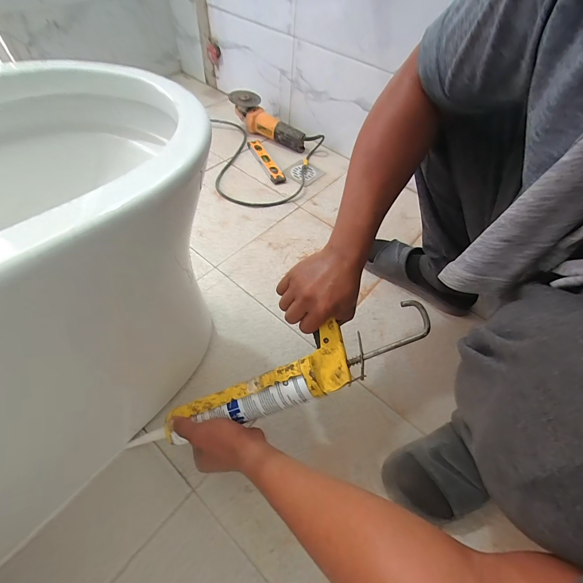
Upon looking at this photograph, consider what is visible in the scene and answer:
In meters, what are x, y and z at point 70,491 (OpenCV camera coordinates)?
(-0.316, 0.286, 0.420)

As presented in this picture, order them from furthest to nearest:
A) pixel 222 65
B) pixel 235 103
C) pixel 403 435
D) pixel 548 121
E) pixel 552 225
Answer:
pixel 222 65, pixel 235 103, pixel 403 435, pixel 548 121, pixel 552 225

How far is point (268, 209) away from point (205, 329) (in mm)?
406

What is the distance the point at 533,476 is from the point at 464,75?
0.352 metres

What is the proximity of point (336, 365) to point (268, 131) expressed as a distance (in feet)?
2.879

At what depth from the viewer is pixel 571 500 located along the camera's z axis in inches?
4.98

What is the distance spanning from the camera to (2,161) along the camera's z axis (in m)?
0.376

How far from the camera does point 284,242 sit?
74.2 centimetres

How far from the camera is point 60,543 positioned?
1.289ft

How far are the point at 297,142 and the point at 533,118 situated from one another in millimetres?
811

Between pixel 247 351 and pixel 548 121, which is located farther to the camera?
pixel 247 351

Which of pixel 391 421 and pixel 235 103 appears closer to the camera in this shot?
pixel 391 421

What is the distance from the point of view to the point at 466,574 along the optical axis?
210mm

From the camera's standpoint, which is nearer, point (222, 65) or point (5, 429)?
point (5, 429)

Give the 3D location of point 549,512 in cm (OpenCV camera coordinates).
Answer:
(11.9, 10.2, 13.6)

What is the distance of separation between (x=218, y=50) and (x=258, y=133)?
44.1 centimetres

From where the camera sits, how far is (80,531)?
400 millimetres

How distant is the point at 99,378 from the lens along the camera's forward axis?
17.48 inches

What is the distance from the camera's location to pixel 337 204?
825 millimetres

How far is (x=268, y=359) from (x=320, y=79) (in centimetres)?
83.7

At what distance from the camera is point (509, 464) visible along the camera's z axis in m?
0.151

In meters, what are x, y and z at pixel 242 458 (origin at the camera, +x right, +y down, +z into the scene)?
(-0.058, 0.196, 0.346)

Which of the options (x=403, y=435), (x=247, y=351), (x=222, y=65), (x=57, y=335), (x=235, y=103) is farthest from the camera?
(x=222, y=65)
